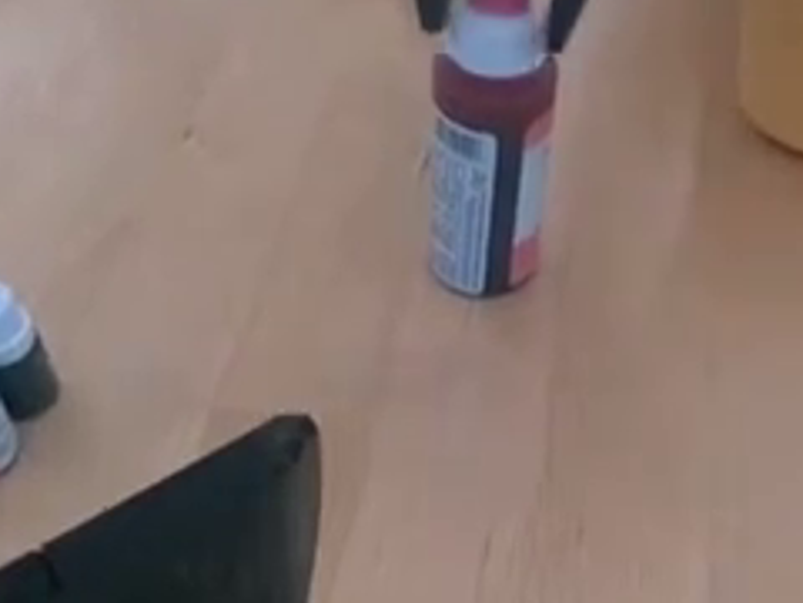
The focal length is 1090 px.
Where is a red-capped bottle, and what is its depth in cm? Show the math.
Pixel: (490, 128)
Edges: (433, 99), (554, 108)
Span in the image = √((554 − 433)² + (108 − 99)²) = 121 px
Physical span ≈ 3.3 cm
Distance = focal length × physical span ÷ span in the image = 1090 × 3.3 ÷ 121 = 29.7 cm
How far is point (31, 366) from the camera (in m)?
0.286
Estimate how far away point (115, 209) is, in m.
0.356
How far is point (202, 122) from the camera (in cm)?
38.9
